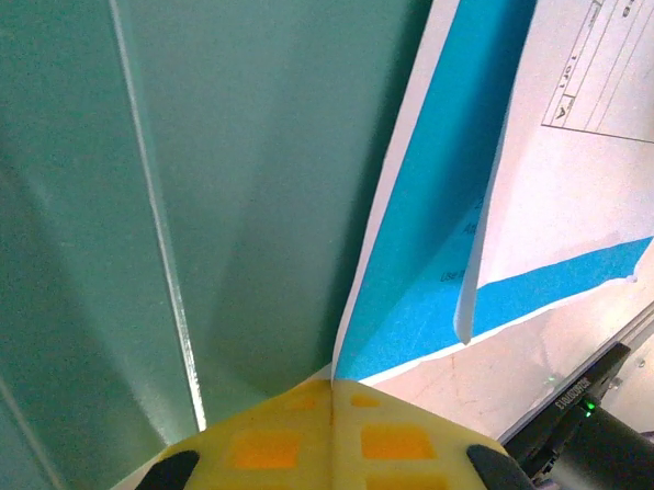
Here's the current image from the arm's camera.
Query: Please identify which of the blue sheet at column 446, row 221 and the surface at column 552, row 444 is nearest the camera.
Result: the blue sheet at column 446, row 221
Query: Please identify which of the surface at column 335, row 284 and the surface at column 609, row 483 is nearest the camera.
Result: the surface at column 335, row 284
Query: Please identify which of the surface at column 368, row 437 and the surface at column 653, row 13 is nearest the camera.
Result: the surface at column 368, row 437
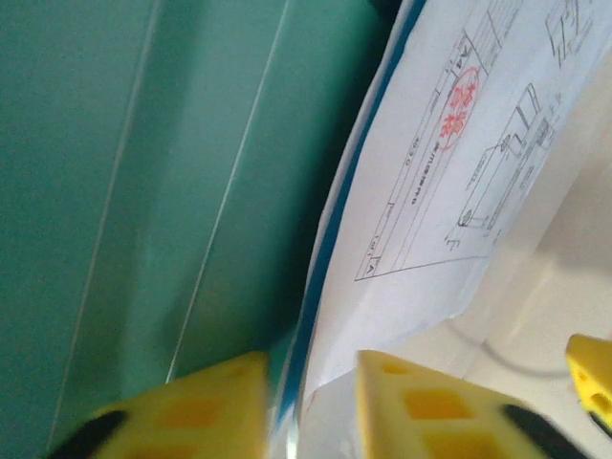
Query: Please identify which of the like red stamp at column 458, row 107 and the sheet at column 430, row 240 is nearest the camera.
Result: the like red stamp
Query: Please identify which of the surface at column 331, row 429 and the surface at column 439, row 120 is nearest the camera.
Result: the surface at column 439, row 120
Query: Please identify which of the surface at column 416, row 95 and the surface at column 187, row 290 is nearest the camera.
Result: the surface at column 187, row 290
